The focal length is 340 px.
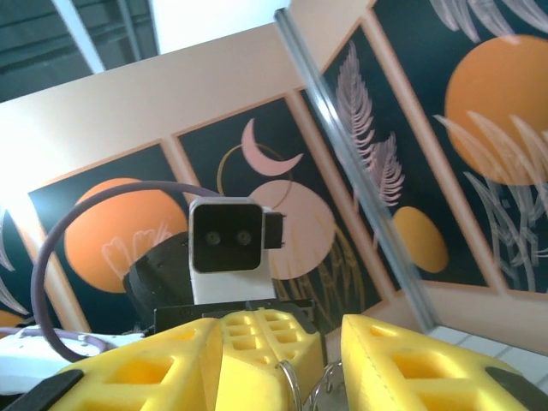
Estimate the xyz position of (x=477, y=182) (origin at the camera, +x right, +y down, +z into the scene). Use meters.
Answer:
(0.370, -0.048, 0.610)

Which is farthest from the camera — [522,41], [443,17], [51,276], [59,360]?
[51,276]

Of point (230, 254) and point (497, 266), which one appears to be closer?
point (230, 254)

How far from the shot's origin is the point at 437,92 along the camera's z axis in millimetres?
604

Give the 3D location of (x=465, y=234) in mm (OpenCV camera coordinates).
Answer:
(392, 51, 687)

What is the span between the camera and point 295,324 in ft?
0.530

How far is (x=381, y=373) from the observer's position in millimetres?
62

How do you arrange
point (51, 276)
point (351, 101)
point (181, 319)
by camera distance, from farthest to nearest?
point (351, 101) → point (51, 276) → point (181, 319)

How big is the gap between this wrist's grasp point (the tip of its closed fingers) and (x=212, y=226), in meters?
0.111

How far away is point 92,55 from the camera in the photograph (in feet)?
7.268

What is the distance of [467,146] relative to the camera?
0.596m

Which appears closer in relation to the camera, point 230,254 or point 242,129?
point 230,254

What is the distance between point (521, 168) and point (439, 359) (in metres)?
0.586

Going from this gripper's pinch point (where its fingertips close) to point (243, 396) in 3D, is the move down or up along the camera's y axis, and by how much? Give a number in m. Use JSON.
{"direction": "down", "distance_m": 0.034}

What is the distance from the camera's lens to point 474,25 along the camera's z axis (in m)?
0.497

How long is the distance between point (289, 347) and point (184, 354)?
0.080 m

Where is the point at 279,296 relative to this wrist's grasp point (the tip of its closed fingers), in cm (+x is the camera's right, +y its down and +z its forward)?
(1.2, 18.3, 74.8)

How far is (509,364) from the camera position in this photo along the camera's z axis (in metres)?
0.620

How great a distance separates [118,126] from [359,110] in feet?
1.899

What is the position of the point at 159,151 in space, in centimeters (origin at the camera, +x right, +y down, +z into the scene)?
(-27.4, -13.7, 81.2)

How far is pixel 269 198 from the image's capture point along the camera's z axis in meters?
0.865

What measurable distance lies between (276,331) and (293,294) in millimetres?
715

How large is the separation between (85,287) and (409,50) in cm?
82.1

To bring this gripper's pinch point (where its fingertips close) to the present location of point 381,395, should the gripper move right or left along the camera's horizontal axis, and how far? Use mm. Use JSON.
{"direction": "right", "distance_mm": 17}

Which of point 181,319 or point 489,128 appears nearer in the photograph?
point 181,319

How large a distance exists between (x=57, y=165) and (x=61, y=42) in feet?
7.645

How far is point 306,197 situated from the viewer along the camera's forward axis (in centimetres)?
89.1
